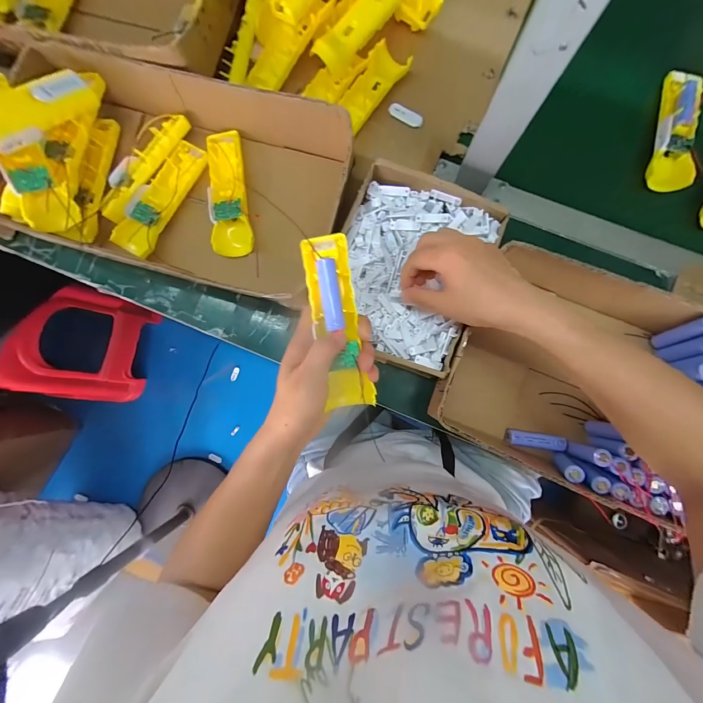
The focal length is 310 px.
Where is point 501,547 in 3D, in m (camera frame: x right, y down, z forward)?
(0.102, 0.133, 0.212)

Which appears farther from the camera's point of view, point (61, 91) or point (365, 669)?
point (61, 91)

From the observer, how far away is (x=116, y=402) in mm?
1120

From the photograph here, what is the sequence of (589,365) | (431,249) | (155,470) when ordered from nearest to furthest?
(589,365)
(431,249)
(155,470)

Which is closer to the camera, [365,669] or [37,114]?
[365,669]

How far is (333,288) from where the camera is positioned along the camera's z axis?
28.5 centimetres

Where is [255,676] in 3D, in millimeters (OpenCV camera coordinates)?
(-48, 161, 154)

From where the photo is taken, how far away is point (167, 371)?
116.3 cm

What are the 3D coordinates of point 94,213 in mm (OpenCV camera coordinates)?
(-337, -181, 409)

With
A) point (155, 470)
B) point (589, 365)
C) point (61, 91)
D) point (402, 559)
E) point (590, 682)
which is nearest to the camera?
point (590, 682)

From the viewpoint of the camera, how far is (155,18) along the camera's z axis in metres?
0.463

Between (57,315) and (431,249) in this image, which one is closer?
(431,249)

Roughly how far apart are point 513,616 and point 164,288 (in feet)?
1.604

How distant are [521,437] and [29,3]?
2.746 ft

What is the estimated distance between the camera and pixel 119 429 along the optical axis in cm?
115.6

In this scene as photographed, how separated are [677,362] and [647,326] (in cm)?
5.0

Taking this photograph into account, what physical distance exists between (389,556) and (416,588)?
0.028m

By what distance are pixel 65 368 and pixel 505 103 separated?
47.49 inches

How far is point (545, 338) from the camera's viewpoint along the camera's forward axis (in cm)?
26.7

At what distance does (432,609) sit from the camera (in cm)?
17.3

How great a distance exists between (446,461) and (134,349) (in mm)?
1126

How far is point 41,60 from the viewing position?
1.261 ft

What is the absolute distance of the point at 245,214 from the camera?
401 millimetres
